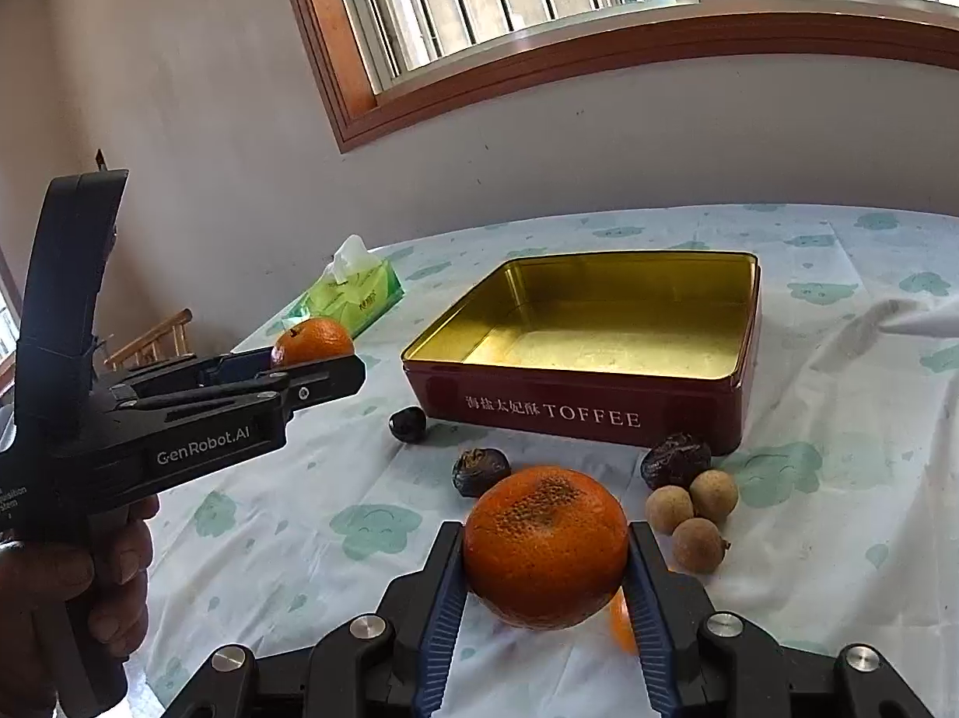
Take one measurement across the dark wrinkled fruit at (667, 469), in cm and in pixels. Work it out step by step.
Real size ≈ 3.5 cm
Opposite edges: (649, 487), (699, 439)
Apparent size = √((699 - 649)² + (487 - 439)²) = 69 px
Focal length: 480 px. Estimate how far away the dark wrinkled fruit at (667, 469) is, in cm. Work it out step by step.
Distance = focal length × real size / apparent size = 480 × 3.5 / 69 = 24.3 cm
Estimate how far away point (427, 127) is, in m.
0.794
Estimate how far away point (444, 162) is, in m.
0.833
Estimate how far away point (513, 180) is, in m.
0.807
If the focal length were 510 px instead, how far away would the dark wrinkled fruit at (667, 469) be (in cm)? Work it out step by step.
Distance = focal length × real size / apparent size = 510 × 3.5 / 69 = 25.9 cm
